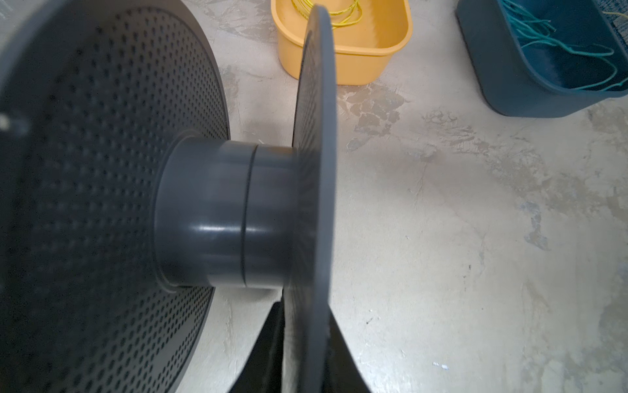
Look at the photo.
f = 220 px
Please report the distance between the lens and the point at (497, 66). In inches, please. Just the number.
11.6
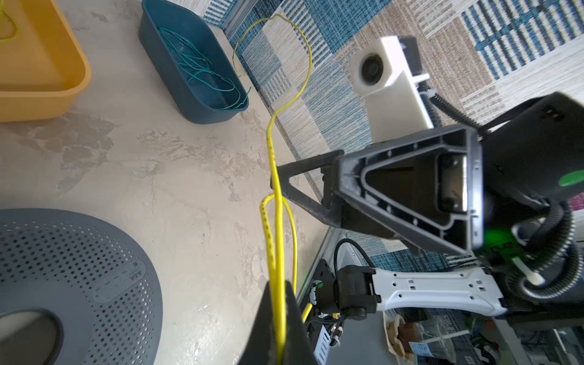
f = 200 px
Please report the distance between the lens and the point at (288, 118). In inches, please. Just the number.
28.5
